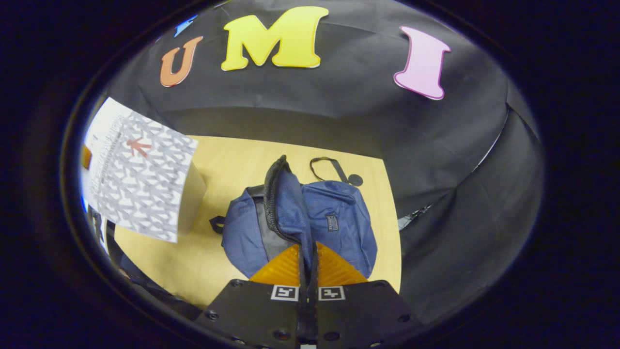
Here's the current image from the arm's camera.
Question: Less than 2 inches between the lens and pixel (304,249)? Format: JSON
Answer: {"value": false}

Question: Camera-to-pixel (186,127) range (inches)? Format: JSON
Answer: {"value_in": 24.0}

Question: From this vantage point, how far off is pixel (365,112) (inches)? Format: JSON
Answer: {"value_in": 17.0}

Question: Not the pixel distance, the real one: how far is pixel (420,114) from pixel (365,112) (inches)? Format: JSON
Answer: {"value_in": 7.6}

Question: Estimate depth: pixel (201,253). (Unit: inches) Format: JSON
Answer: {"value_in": 13.3}

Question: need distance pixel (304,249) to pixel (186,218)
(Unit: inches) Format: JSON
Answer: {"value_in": 16.3}

